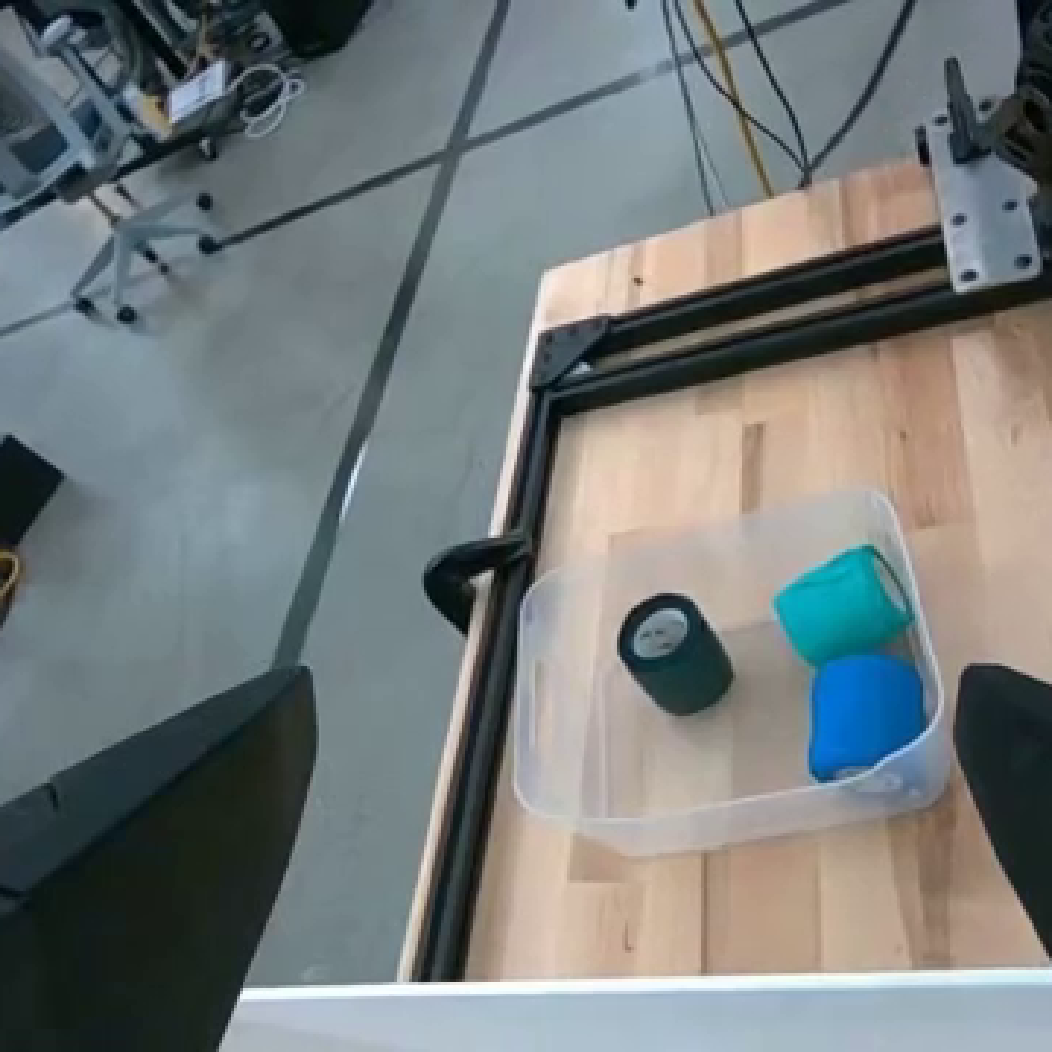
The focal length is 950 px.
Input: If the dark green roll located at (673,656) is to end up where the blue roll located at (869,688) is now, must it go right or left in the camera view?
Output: Right
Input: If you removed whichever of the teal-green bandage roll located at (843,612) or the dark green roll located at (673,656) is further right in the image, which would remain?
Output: The dark green roll
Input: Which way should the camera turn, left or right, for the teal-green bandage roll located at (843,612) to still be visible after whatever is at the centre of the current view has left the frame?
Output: Right
